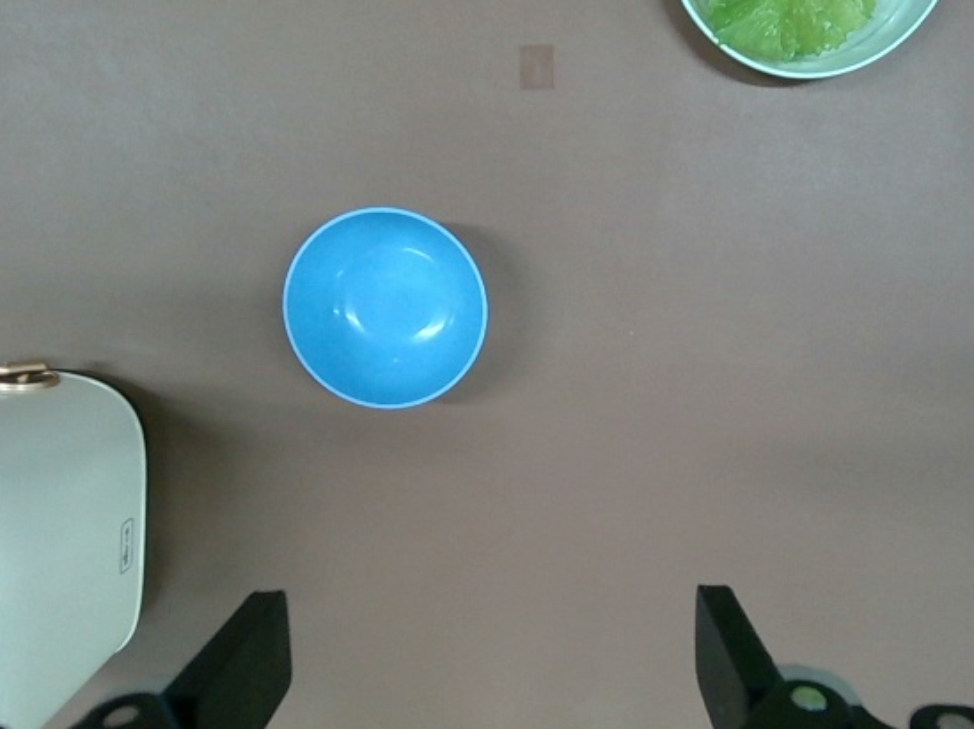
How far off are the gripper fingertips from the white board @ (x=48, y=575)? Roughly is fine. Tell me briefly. That's about 40 cm.
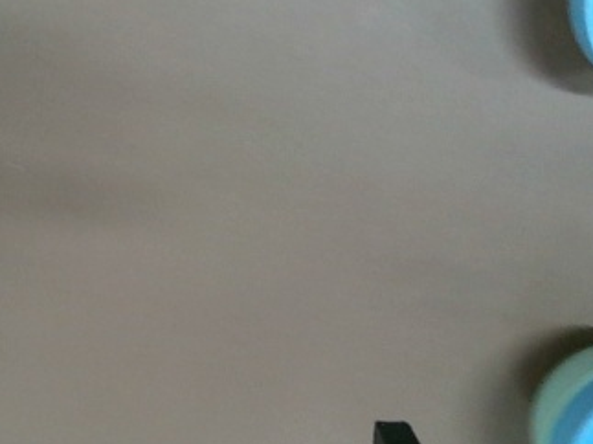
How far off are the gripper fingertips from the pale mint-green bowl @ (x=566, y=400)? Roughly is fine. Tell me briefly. That's about 41 cm.
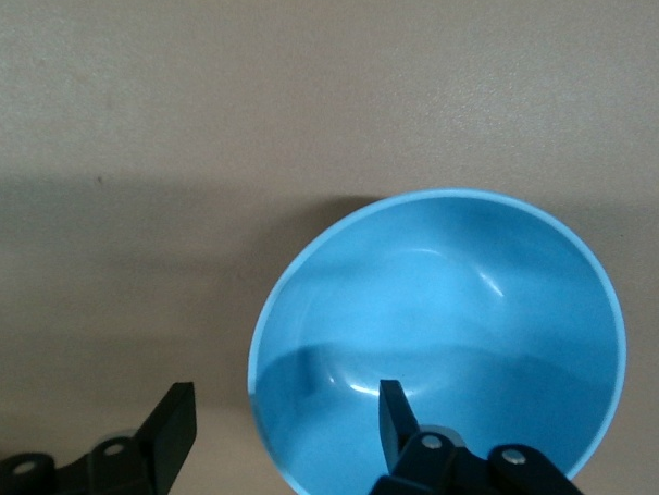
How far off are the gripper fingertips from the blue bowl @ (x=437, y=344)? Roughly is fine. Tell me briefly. That's about 8 cm.
